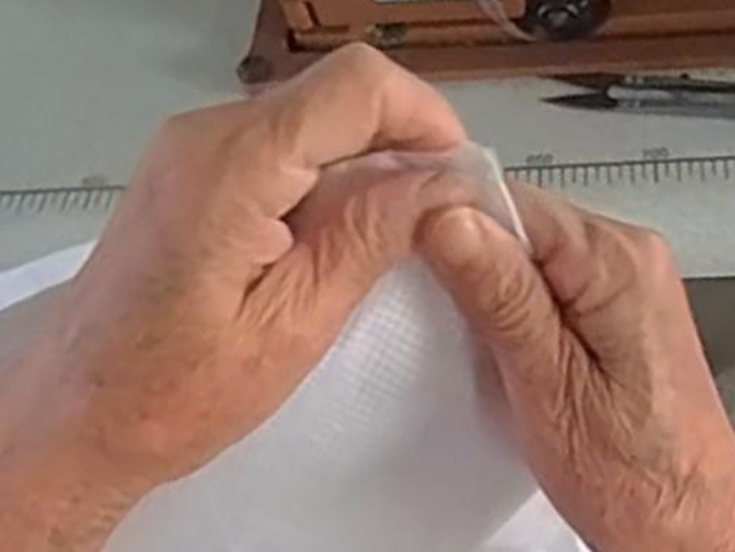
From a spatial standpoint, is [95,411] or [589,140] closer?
[95,411]

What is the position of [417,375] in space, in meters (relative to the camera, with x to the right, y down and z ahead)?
(0.014, 0.026, 0.280)

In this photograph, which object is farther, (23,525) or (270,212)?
(23,525)

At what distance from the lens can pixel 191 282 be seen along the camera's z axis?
0.773 ft

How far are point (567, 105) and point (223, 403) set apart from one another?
0.906ft

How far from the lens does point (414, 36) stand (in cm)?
49.9

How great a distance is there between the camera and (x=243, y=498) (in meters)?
0.309

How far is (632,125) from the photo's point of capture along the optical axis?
1.481 ft

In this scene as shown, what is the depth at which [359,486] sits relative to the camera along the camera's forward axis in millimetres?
301

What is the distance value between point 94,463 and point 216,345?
1.61 inches

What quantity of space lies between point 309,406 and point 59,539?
6.5 cm

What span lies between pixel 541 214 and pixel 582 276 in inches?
0.73

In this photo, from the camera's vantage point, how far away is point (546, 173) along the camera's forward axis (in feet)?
1.481

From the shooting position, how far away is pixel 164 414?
0.803 ft

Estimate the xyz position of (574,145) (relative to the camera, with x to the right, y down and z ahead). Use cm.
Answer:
(9.4, -5.9, 45.7)

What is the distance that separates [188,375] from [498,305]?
7.4cm

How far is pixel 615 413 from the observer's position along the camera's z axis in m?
0.248

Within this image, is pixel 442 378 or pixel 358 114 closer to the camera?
pixel 358 114

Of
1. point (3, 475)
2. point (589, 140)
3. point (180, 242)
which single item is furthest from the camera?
point (589, 140)

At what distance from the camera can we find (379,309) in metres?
0.275

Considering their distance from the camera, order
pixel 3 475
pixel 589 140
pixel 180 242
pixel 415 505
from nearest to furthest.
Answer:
pixel 180 242, pixel 3 475, pixel 415 505, pixel 589 140

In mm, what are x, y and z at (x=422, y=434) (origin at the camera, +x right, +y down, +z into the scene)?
(16, 43, 288)

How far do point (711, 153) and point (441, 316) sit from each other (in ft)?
0.716
